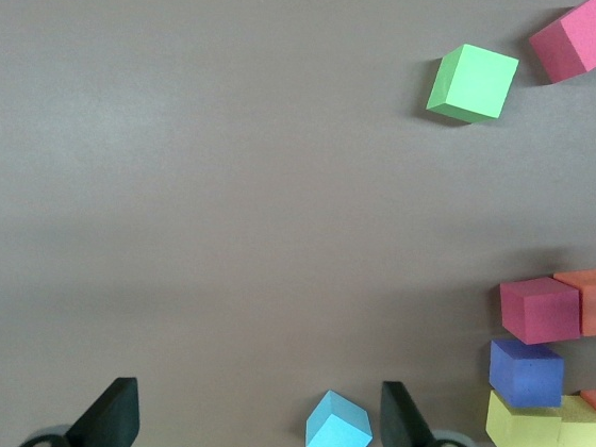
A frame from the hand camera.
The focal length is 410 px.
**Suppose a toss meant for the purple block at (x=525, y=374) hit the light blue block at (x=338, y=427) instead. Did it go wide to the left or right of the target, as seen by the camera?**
Left.

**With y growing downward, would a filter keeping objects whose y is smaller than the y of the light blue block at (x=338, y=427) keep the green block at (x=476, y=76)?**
Yes.

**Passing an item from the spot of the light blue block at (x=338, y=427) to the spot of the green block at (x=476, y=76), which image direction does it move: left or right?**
Right.

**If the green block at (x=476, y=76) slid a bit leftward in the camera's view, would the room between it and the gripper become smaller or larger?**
Smaller.

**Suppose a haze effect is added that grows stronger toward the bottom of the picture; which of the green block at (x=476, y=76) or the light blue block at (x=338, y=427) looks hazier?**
The light blue block.

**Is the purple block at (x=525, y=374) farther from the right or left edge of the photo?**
Left.

